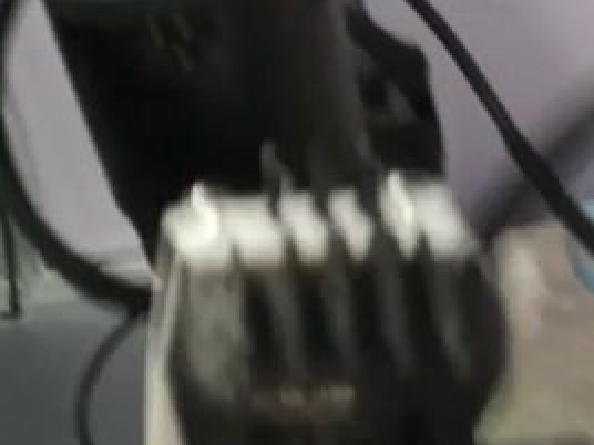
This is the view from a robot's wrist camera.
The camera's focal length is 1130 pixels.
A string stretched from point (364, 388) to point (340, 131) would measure 11.6 centimeters.
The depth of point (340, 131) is 21.8 centimeters.
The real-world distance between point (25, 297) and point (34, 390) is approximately 10.7 centimeters.
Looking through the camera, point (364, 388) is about 10.7 centimeters away.
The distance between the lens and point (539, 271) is 68.2 centimeters.
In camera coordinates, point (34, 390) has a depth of 68.0 centimeters.
